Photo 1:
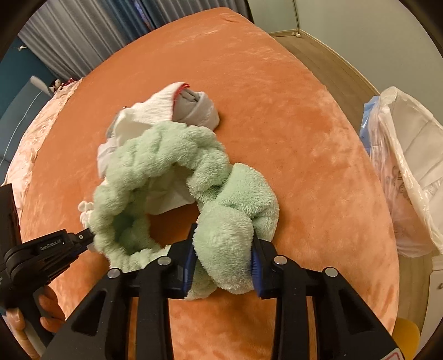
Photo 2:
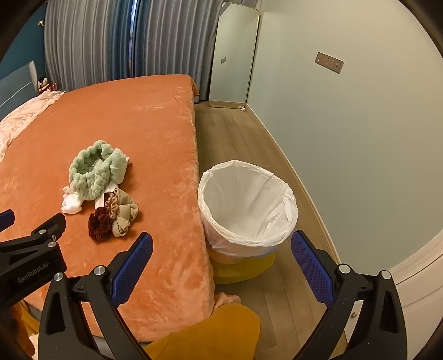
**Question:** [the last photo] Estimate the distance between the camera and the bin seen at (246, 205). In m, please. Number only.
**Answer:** 0.584

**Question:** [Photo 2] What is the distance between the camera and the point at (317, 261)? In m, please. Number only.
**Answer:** 0.079

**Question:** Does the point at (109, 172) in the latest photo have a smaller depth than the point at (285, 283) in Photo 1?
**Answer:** No.

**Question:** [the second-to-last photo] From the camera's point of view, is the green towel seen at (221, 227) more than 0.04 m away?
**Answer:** Yes.

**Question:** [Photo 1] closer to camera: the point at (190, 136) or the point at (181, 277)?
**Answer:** point at (181, 277)

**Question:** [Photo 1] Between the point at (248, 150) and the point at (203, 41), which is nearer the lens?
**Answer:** point at (248, 150)

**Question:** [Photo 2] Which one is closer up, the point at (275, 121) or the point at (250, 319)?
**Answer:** point at (250, 319)

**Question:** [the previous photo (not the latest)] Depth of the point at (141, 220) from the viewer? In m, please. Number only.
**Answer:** 0.161

